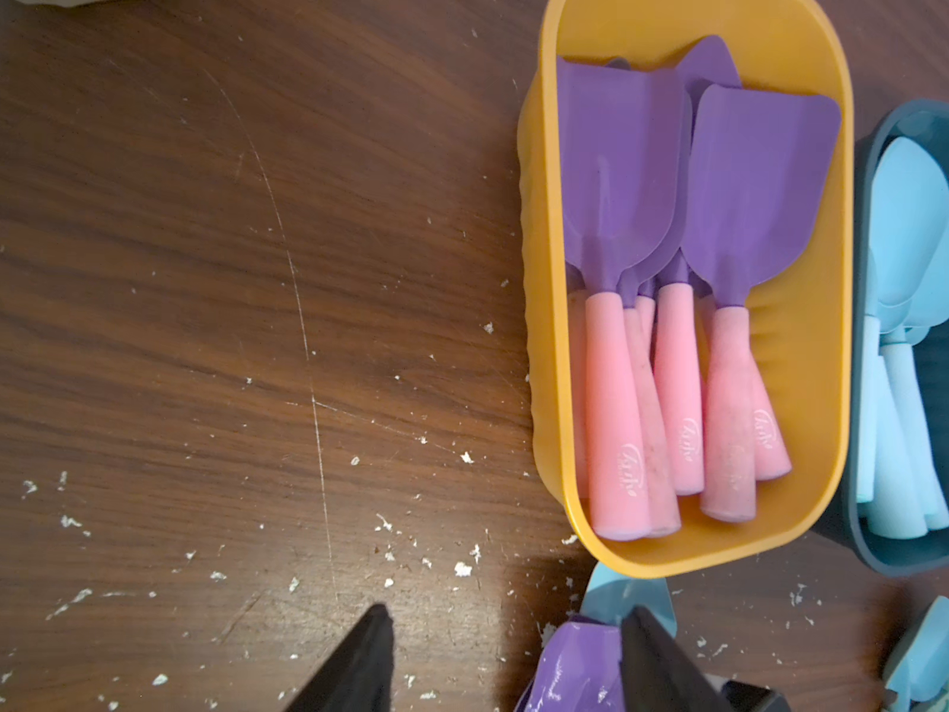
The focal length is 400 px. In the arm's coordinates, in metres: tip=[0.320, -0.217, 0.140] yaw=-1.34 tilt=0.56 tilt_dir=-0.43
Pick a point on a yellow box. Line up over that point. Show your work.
Yellow box: at (782, 38)
Where the gripper would land: (419, 467)
Gap right in the image ≈ 0.168 m
Gap up in the image ≈ 0.201 m
Image right, in the arm's axes = (cos(yaw), sin(yaw)) = (cos(-1.34), sin(-1.34)) = (0.229, -0.973)
Image up, in the arm's axes = (-sin(yaw), cos(yaw)) = (0.973, 0.229)
Move = gap right · image right + gap up · image up = 0.168 · (0.229, -0.973) + 0.201 · (0.973, 0.229) = (0.234, -0.117) m
New position = tip + move = (0.320, -0.217) + (0.234, -0.117) = (0.554, -0.334) m
Distance to move = √(0.234² + (-0.117)²) = 0.262 m
Already lined up (within 0.02 m)? 0.262 ≥ 0.02, so no
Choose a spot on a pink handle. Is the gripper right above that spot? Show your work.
Pink handle: at (619, 490)
Where the gripper would land: (419, 467)
Gap right in the image ≈ 0.079 m
Gap up in the image ≈ -0.002 m
Image right, in the arm's axes = (cos(yaw), sin(yaw)) = (cos(-1.34), sin(-1.34)) = (0.229, -0.973)
Image up, in the arm's axes = (-sin(yaw), cos(yaw)) = (0.973, 0.229)
Move = gap right · image right + gap up · image up = 0.079 · (0.229, -0.973) + (-0.002) · (0.973, 0.229) = (0.016, -0.077) m
New position = tip + move = (0.320, -0.217) + (0.016, -0.077) = (0.336, -0.294) m
Distance to move = √(0.016² + (-0.077)²) = 0.079 m
Lined up (within 0.02 m)? 0.079 ≥ 0.02, so no
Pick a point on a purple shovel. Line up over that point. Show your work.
Purple shovel: at (766, 137)
Where the gripper would land: (419, 467)
Gap right in the image ≈ 0.171 m
Gap up in the image ≈ 0.160 m
Image right, in the arm's axes = (cos(yaw), sin(yaw)) = (cos(-1.34), sin(-1.34)) = (0.229, -0.973)
Image up, in the arm's axes = (-sin(yaw), cos(yaw)) = (0.973, 0.229)
Move = gap right · image right + gap up · image up = 0.171 · (0.229, -0.973) + 0.160 · (0.973, 0.229) = (0.195, -0.130) m
New position = tip + move = (0.320, -0.217) + (0.195, -0.130) = (0.515, -0.347) m
Distance to move = √(0.195² + (-0.130)²) = 0.234 m
Already lined up (within 0.02 m)? 0.234 ≥ 0.02, so no
